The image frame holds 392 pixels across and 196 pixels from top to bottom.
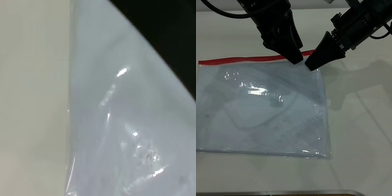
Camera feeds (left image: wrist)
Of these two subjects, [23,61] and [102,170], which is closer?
[102,170]

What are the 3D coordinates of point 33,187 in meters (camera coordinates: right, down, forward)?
(-0.036, 0.050, 0.315)

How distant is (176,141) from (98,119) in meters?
0.052

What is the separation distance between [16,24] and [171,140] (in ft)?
0.508

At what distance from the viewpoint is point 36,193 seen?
31.2cm

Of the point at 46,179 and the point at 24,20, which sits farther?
the point at 24,20

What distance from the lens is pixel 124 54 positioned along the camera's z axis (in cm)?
30.7

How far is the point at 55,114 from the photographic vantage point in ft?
1.062

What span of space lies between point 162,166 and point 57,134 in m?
0.075

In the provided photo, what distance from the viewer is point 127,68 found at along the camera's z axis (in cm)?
30.2

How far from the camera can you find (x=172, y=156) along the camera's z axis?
0.265 metres

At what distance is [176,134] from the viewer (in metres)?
0.269

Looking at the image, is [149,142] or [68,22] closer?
[149,142]

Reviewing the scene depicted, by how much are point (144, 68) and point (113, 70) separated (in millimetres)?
21

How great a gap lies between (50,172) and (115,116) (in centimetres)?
4.9

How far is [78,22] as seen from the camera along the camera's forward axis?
338 mm

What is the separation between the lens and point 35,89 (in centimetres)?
34.1

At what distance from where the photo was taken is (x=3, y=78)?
364 millimetres

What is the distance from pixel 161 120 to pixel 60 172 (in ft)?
0.219

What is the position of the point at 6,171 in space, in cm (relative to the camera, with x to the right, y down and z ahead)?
(-5.3, 4.3, 33.3)

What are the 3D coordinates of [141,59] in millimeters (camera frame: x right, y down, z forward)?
(24, -21, 298)
